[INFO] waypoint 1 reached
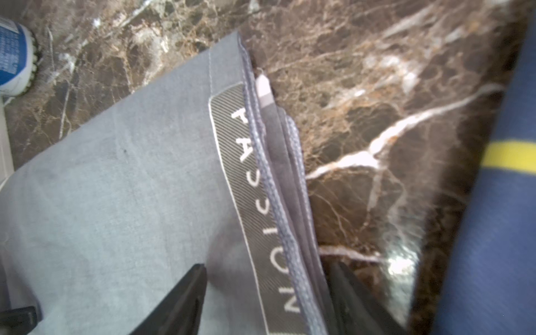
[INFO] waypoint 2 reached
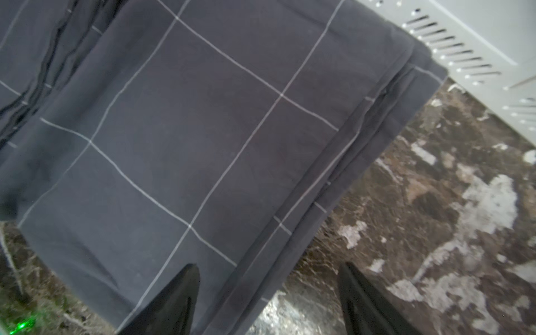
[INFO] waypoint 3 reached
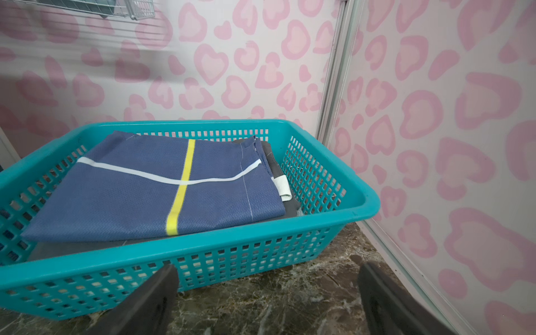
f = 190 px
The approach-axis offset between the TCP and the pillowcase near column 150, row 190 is 10.3 cm.
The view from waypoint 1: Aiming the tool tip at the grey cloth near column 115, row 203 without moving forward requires 9.3 cm to the left and 1.8 cm up.
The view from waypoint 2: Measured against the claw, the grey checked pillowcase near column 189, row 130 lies left.
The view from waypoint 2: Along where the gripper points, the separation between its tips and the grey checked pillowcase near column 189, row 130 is 6.1 cm.
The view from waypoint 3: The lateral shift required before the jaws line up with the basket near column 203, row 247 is 4.5 cm to the left.
